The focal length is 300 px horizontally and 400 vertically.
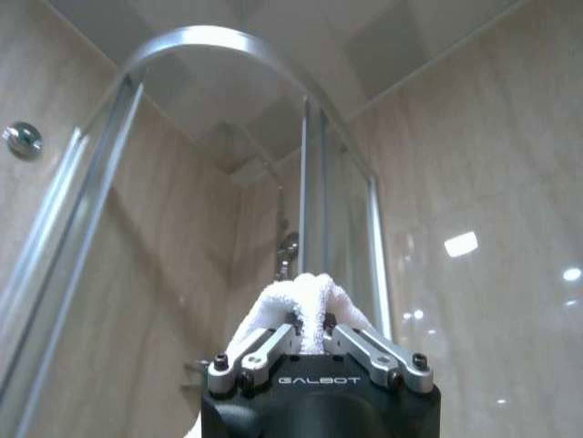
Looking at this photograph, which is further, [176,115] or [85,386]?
[176,115]

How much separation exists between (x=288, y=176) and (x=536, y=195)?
3.680ft

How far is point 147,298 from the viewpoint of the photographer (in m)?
1.286

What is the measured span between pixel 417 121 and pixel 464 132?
206 millimetres

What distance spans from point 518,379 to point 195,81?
1507mm

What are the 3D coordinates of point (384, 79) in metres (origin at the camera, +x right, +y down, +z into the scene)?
(0.439, -0.527, 1.433)

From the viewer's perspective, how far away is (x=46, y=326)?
0.608 meters

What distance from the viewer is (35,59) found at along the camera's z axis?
3.911ft

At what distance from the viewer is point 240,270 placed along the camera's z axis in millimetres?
1680

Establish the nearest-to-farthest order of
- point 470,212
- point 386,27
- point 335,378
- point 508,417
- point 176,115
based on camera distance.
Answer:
point 335,378, point 508,417, point 470,212, point 386,27, point 176,115

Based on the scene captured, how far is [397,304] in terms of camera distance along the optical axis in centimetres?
105.5

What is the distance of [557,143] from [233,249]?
1490 mm

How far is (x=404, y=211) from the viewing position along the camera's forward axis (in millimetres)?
1186

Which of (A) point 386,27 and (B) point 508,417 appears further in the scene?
(A) point 386,27

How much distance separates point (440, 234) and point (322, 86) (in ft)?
2.500

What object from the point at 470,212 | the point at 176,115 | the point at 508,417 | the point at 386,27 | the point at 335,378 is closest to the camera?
the point at 335,378

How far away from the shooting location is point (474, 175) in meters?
1.068

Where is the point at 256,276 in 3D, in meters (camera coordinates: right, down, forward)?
(-0.201, 0.203, 1.581)

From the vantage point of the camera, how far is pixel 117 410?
1090mm

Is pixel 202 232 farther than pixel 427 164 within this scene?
Yes

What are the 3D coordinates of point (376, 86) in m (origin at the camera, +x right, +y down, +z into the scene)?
(0.407, -0.513, 1.458)

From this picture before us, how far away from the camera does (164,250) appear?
1.409 meters

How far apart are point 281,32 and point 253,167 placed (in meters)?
0.654
